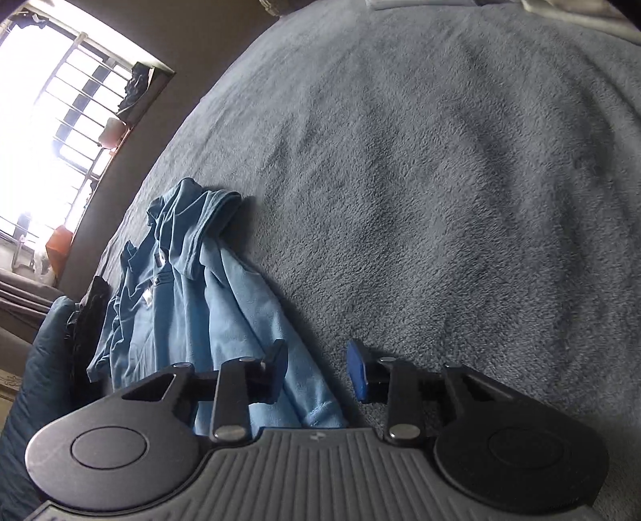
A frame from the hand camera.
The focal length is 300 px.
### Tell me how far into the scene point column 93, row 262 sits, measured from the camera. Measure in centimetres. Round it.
The depth is 133 centimetres.

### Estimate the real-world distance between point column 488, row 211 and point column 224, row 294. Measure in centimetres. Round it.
~19 centimetres

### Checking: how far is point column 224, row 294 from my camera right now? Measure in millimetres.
Looks like 222 millimetres.

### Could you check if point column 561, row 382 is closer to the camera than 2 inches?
no

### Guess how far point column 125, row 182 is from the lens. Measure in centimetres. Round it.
Maybe 126 centimetres.

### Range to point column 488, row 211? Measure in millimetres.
It's 135 millimetres away.

